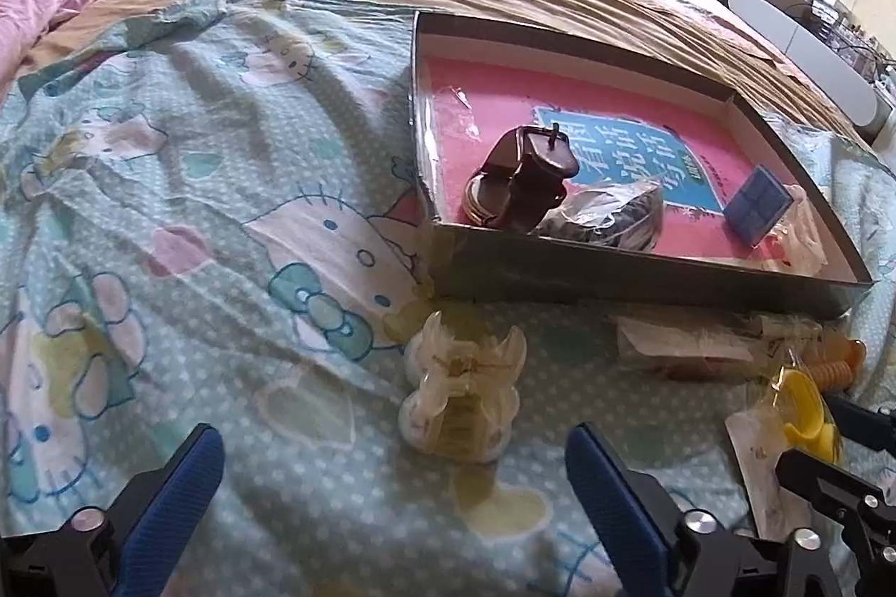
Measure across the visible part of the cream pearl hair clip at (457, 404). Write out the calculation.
True size ≈ 3.6 cm
Opposite edges: (446, 457), (471, 340)
Size in pixels = √((471 − 446)² + (457 − 340)²) = 120 px
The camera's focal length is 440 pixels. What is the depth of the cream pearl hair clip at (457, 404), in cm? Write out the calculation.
Depth = focal length × true size ÷ size in pixels = 440 × 3.6 ÷ 120 = 13.2 cm
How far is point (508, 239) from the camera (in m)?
0.14
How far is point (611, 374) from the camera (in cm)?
15.1
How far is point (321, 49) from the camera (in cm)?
29.4
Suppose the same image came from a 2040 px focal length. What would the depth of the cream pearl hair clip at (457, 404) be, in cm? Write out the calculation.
Depth = focal length × true size ÷ size in pixels = 2040 × 3.6 ÷ 120 = 61.2 cm
